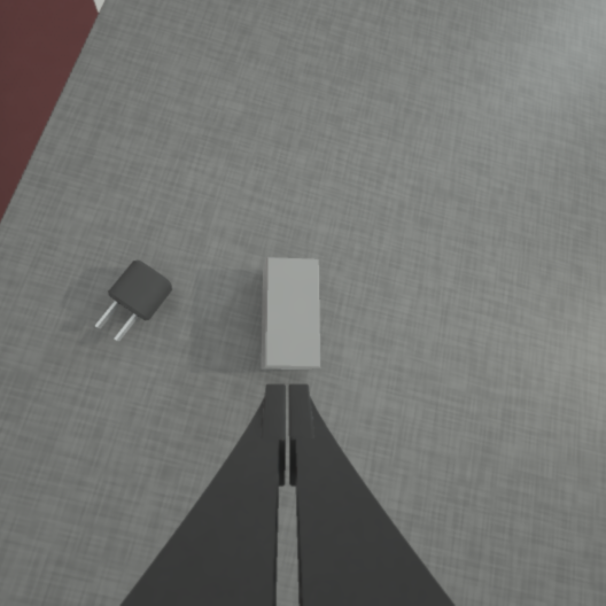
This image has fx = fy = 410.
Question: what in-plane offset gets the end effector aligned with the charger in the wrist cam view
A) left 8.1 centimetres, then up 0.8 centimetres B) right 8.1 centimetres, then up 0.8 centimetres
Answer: A

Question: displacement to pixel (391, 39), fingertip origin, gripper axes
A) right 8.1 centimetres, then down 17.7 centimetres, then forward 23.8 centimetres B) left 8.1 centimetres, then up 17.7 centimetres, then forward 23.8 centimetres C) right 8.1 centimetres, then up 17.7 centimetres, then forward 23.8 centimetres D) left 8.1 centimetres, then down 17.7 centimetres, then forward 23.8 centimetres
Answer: C

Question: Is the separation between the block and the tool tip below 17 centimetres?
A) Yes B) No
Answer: A

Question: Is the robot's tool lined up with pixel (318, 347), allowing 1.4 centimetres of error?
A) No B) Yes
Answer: A

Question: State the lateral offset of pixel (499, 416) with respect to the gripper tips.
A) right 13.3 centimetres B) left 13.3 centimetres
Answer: A

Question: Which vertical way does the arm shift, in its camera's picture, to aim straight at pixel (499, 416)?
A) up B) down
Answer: B

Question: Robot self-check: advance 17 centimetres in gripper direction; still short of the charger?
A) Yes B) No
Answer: B

